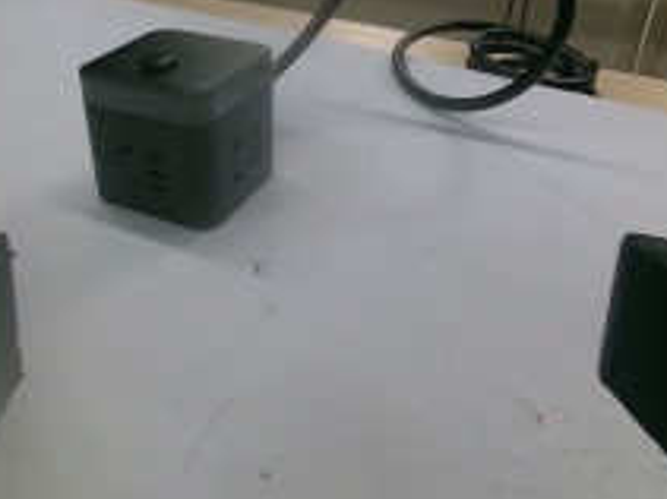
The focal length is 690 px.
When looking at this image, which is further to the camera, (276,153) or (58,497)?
(276,153)

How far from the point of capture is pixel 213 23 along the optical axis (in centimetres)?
47.1

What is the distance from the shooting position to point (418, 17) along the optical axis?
5.038 ft

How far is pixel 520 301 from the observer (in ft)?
0.782

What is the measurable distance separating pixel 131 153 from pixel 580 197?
0.602 ft

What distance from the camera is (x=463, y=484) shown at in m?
0.178

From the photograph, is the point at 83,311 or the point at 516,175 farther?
the point at 516,175

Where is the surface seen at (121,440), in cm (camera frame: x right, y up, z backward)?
(-5.7, -5.1, -18.1)

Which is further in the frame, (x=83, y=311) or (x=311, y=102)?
(x=311, y=102)

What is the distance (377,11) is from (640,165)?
1347mm

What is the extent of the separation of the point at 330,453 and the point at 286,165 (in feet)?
0.514

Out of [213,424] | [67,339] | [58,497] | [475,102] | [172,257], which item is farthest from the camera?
[475,102]

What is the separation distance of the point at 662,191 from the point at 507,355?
134 mm

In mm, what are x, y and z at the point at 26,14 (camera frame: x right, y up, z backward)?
(-228, 175, -479)

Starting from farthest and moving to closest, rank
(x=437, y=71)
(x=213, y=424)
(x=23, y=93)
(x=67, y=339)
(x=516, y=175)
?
(x=437, y=71)
(x=23, y=93)
(x=516, y=175)
(x=67, y=339)
(x=213, y=424)

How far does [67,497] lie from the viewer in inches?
6.51

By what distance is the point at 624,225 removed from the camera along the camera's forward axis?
0.281 meters

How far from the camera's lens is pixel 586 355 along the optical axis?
0.219 metres

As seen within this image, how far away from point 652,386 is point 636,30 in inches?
57.39

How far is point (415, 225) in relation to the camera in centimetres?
27.4

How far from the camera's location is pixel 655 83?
45.9 centimetres

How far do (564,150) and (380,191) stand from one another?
0.319 feet

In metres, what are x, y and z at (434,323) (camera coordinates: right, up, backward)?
(0.031, -0.024, -0.227)
